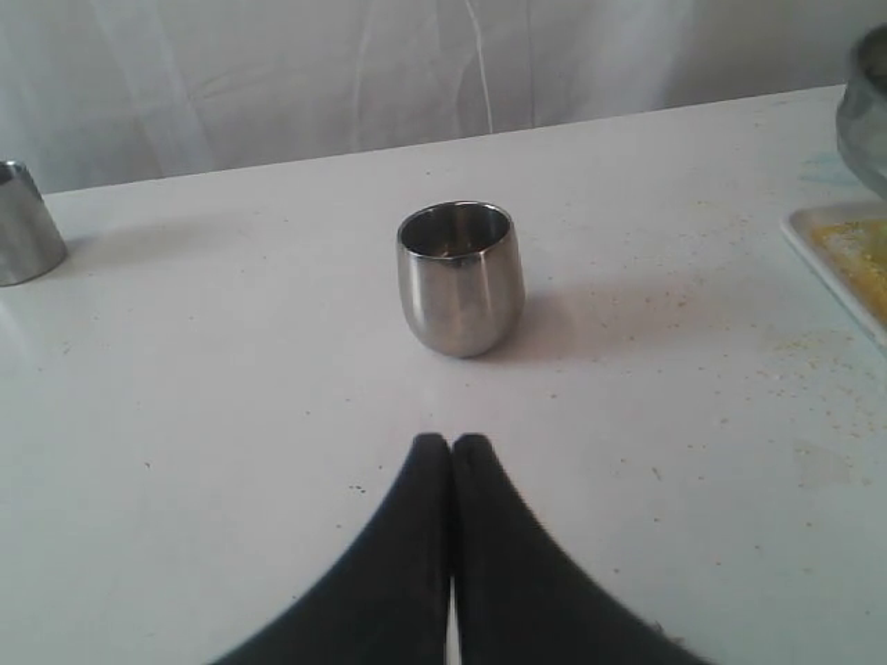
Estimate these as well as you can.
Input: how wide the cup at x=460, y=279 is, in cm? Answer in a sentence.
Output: The breadth of the cup at x=460, y=279 is about 6.9 centimeters.
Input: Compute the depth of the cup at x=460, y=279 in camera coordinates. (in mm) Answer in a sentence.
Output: Looking through the camera, the cup at x=460, y=279 is about 361 millimeters away.
